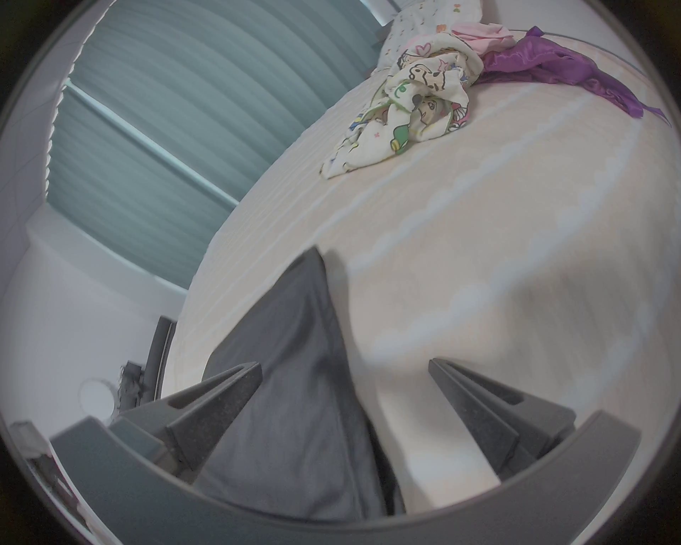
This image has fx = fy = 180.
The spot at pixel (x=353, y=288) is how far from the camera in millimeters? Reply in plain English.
It's roughly 150 mm from the lens.

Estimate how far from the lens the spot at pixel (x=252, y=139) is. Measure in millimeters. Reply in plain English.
Roughly 1096 mm from the viewpoint.

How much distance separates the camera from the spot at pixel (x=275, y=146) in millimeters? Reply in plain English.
Looks like 1176 mm.

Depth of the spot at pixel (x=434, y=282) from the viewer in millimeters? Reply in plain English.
It's about 109 mm away.

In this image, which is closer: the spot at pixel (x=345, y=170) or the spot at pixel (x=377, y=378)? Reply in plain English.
Should be the spot at pixel (x=377, y=378).

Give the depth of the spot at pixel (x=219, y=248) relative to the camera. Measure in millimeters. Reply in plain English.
Approximately 780 mm.

